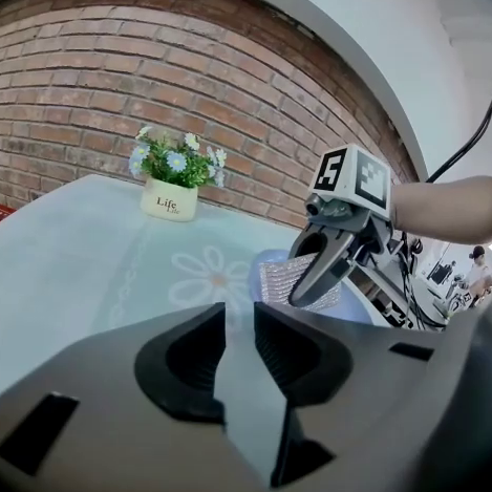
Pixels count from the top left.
Looking at this picture, how long is the flower pot at <167, 201>? No need to be exact. Around 0.11 metres
Estimate the distance between the camera and the flower pot at <167, 201>. No need to be exact. Around 0.30 metres
